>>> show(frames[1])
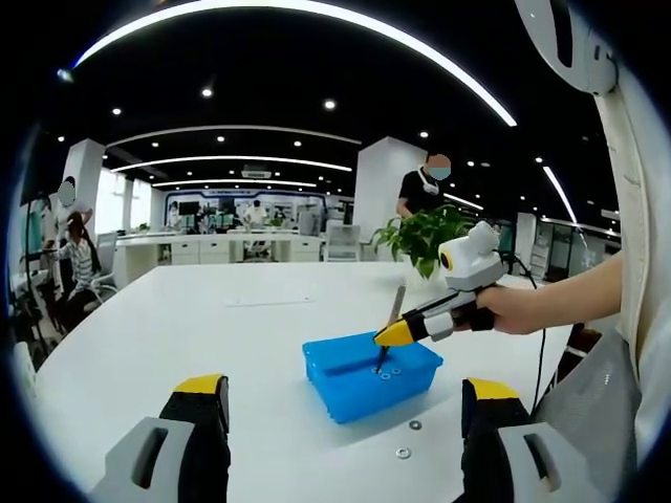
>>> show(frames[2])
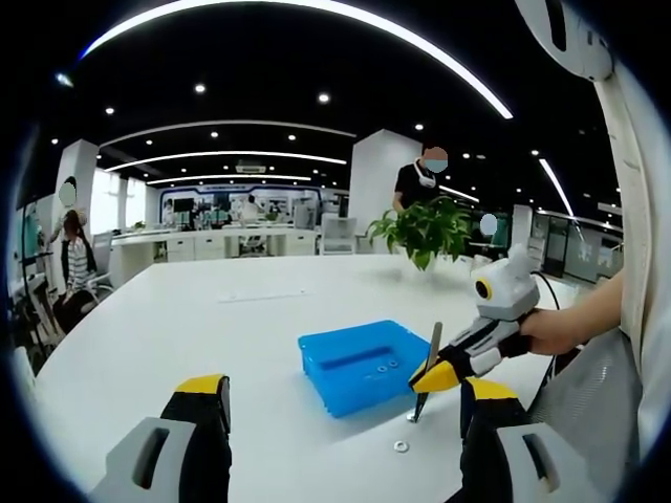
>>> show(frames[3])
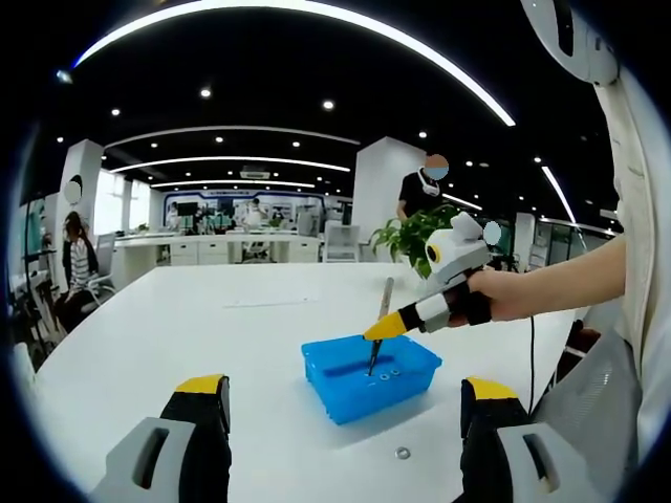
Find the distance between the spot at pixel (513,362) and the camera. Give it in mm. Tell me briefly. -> Maybe 329 mm.
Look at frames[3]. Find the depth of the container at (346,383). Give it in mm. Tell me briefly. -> Around 289 mm.
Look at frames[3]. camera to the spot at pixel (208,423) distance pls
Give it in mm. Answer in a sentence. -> That's 53 mm.
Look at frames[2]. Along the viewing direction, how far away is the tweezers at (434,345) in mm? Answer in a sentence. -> It's 216 mm away.
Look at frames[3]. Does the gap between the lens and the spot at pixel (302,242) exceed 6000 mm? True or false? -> False
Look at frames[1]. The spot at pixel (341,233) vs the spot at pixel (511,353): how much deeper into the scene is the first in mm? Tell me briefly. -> By about 2716 mm.
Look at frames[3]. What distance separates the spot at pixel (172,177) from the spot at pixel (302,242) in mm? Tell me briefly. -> 5071 mm or so.
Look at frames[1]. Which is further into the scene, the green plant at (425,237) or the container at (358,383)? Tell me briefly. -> The green plant, I'd say.
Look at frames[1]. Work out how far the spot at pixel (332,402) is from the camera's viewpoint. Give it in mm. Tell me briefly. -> Depth: 205 mm.
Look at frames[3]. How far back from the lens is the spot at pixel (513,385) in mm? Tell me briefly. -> Around 263 mm.
